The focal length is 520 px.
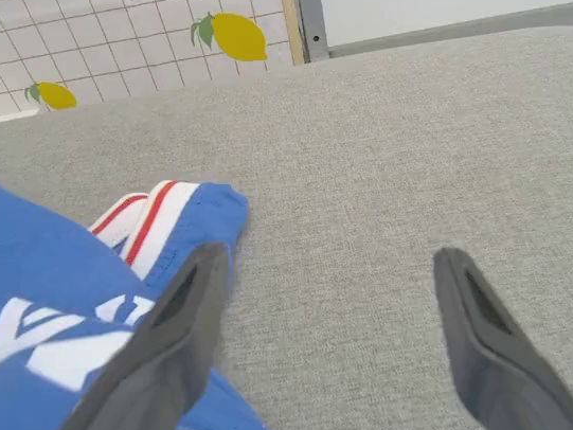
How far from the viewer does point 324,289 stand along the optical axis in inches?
8.52

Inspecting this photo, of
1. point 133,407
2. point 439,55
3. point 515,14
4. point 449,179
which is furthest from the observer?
point 515,14

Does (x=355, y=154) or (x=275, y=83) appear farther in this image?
(x=275, y=83)

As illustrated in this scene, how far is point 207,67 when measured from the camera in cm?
90.4

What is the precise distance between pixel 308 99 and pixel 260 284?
175mm

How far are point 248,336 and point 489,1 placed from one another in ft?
3.496

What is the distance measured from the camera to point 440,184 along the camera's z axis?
0.258m

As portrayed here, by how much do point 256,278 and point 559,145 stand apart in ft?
0.579

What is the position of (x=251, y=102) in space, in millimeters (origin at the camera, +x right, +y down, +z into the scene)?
(-24, -80, 369)

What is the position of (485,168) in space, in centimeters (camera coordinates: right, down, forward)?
(10.3, -2.4, 26.2)

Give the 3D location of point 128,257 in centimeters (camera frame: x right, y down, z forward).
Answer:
(-7.0, 1.9, 23.6)

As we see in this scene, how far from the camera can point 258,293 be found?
22.1 centimetres

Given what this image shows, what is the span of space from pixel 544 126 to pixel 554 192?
0.060 meters

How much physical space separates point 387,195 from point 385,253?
4.1cm

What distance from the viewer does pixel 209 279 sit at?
0.098 metres

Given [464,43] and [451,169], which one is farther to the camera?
[464,43]

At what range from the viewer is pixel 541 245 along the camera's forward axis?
0.218 m

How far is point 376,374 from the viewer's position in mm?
184

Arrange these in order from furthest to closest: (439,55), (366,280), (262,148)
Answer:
(439,55)
(262,148)
(366,280)

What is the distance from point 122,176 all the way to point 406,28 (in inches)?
35.97

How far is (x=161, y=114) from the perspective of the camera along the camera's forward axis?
372mm

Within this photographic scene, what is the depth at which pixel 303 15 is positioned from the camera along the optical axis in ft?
3.302

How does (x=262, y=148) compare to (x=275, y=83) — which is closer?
(x=262, y=148)
